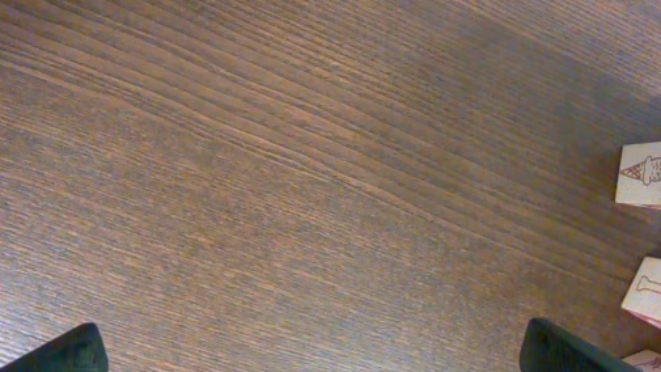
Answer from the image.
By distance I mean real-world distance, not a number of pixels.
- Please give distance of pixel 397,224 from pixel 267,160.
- As the crow flies, pixel 397,224 to pixel 267,160 is 6.9 centimetres.
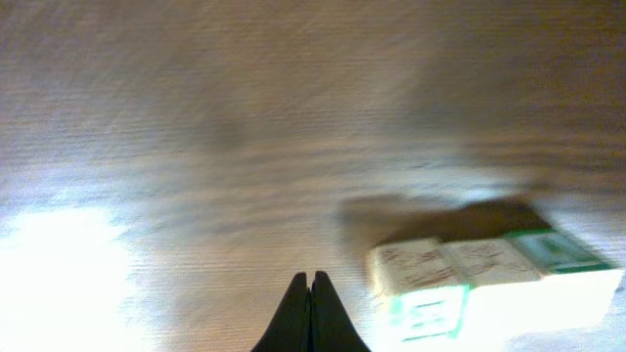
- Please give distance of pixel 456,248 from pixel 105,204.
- As the crow flies, pixel 456,248 to pixel 105,204 is 15.0 centimetres.
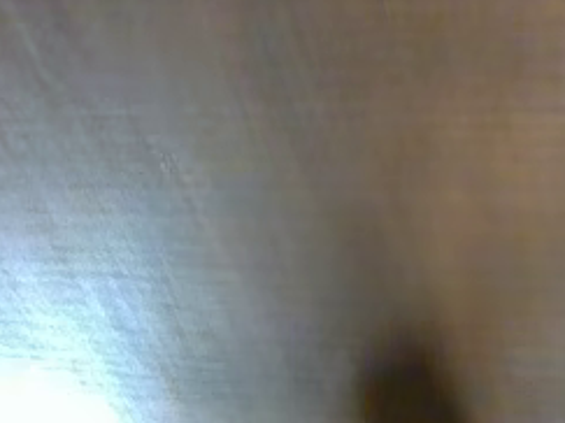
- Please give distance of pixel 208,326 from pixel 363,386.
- As the crow flies, pixel 208,326 to pixel 363,386 is 2.3 centimetres.
